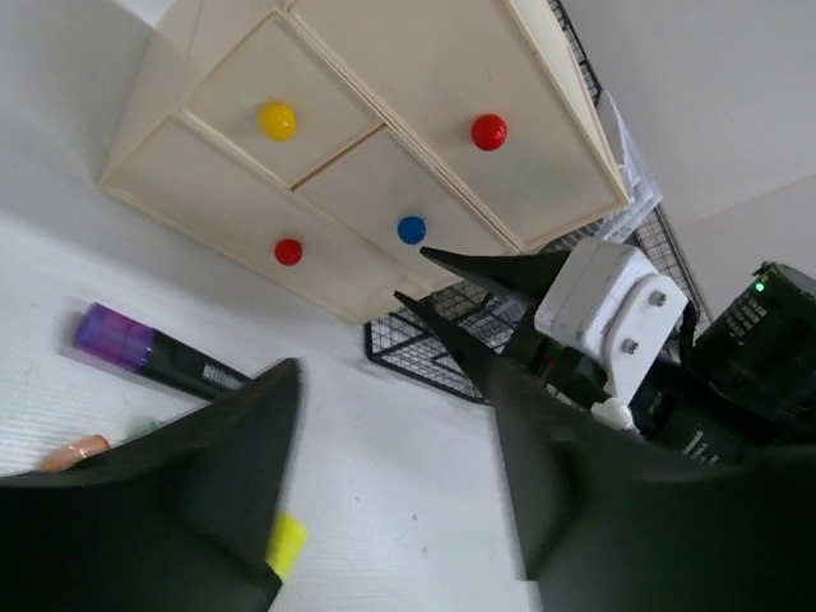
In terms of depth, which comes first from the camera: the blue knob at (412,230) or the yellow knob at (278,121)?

yellow knob

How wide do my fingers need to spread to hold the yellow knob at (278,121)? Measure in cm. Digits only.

1.8

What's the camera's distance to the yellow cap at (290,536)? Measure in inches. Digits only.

11.5

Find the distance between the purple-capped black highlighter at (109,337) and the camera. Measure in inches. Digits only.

9.8

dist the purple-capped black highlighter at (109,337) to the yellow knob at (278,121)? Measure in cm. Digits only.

13.8

